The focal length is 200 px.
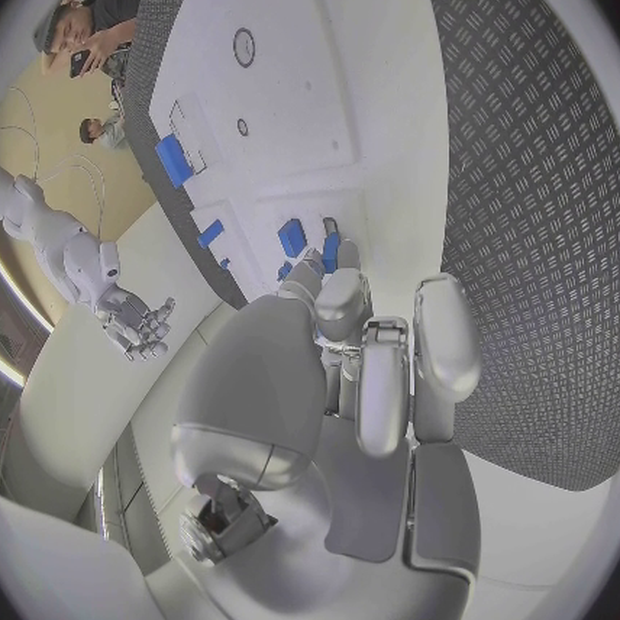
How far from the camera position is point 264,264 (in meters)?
0.263

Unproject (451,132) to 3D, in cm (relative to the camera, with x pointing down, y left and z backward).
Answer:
(-7.1, -7.2, -6.9)

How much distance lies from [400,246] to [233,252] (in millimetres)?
243

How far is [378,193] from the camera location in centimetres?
10.8

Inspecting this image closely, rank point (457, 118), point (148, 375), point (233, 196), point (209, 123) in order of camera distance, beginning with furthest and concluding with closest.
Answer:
point (148, 375) → point (233, 196) → point (209, 123) → point (457, 118)

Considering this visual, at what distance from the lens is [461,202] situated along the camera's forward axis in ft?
0.281

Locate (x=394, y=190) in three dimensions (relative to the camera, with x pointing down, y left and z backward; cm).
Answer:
(-5.6, -5.0, -10.1)

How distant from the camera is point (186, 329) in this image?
1207 millimetres

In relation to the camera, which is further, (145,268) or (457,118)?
(145,268)

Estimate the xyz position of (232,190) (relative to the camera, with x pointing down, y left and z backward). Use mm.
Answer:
(-108, 87, -197)

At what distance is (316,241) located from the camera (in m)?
0.159

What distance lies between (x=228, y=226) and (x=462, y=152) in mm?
254

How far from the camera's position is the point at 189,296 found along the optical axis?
1.180 m

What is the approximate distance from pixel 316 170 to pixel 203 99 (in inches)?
5.34

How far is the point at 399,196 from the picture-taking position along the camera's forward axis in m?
0.102

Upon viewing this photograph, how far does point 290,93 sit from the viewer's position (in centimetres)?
9.2

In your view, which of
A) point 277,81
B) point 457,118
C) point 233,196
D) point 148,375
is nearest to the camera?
point 457,118

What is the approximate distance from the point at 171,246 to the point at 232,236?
1.192 metres

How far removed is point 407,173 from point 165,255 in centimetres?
143.4

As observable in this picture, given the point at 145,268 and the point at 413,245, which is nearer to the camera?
the point at 413,245

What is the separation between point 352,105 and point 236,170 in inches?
5.22

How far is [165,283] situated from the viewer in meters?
1.079

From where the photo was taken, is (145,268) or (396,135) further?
(145,268)
